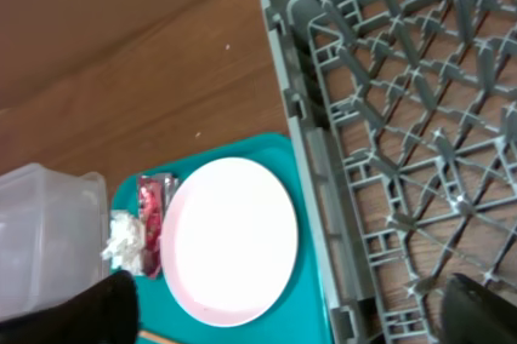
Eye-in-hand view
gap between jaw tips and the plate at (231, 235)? approximately 0.37 metres
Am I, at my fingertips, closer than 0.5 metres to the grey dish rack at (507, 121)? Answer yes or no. yes
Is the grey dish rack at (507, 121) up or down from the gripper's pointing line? down
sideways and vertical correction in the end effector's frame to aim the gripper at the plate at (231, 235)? left: 0.07 metres, down: 0.21 metres
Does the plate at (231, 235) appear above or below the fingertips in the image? above
